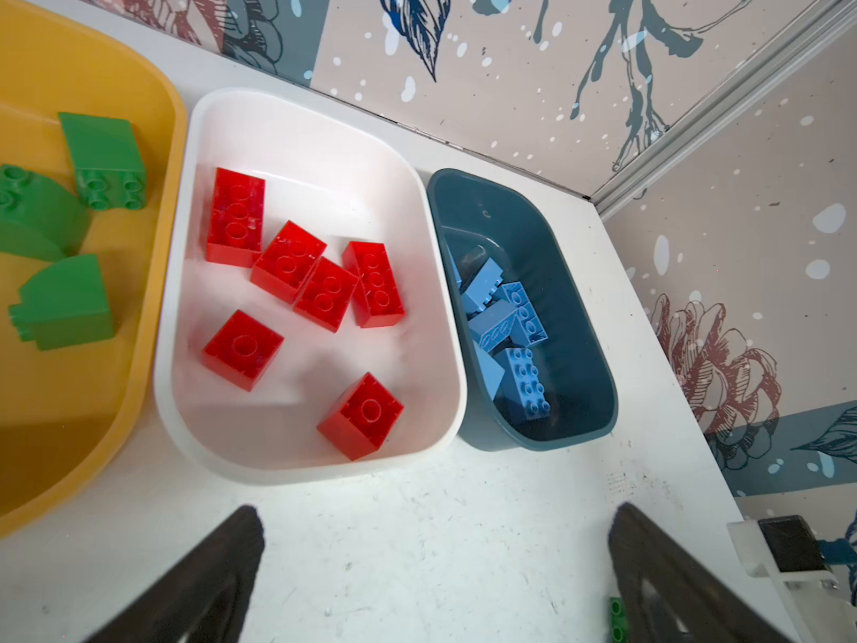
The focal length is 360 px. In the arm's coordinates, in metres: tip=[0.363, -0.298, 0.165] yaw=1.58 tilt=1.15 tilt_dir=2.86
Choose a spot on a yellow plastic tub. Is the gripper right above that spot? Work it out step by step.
Yellow plastic tub: at (5, 390)
Where the gripper would land: (284, 552)
Offset right in the picture ≈ -0.139 m
Offset up in the picture ≈ 0.056 m
Picture right, in the arm's axes = (cos(yaw), sin(yaw)) = (cos(1.58), sin(1.58)) = (-0.009, 1.000)
Picture up, in the arm's axes = (-sin(yaw), cos(yaw)) = (-1.000, -0.009)
Move = offset right × picture right + offset up × picture up = -0.139 × (-0.009, 1.000) + 0.056 × (-1.000, -0.009) = (-0.055, -0.140) m
Target = tip + move = (0.363, -0.298) + (-0.055, -0.140) = (0.308, -0.438) m
Distance to move = √((-0.055)² + (-0.140)²) = 0.150 m
Lined up (within 0.02 m)? 0.150 ≥ 0.02, so no
